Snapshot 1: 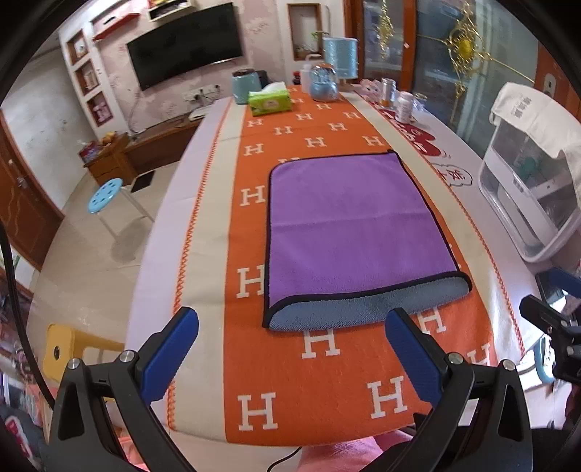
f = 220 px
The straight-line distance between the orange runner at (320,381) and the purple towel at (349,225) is 22.8 centimeters.
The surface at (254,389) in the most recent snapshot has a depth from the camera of 21.8 centimeters.
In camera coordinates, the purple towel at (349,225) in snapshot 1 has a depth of 33.7 centimeters.
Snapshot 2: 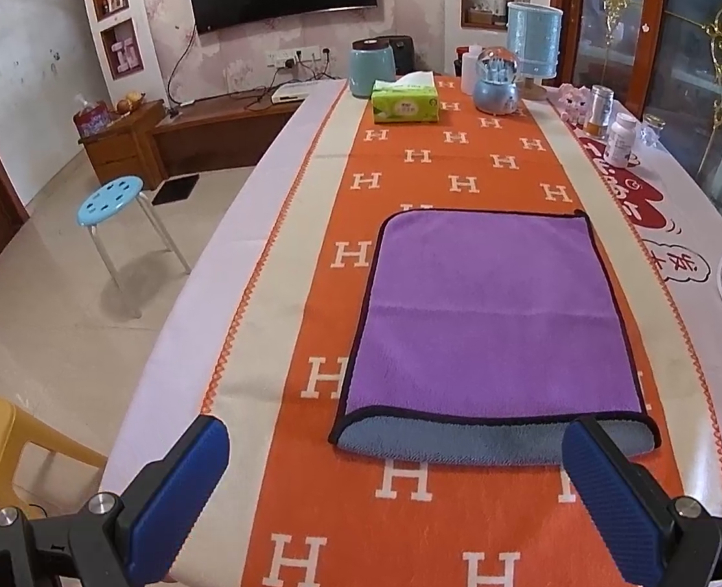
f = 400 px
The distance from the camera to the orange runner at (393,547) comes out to 25.8 centimeters.
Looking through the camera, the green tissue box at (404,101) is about 72.3 centimeters away.
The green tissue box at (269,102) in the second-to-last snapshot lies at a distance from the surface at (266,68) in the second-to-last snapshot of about 163.0 centimeters.
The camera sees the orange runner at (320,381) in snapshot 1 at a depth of 21.8 centimeters.
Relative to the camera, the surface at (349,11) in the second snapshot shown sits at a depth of 185.5 centimeters.
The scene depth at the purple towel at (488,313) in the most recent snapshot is 40.1 centimeters.
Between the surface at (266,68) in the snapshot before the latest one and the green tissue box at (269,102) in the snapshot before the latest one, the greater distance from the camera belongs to the surface at (266,68) in the snapshot before the latest one.
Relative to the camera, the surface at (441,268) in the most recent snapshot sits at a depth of 45.3 centimeters.
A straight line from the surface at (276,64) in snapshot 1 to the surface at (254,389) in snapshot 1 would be 236.0 centimeters long.
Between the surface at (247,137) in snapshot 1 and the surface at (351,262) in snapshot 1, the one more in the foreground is the surface at (351,262) in snapshot 1.
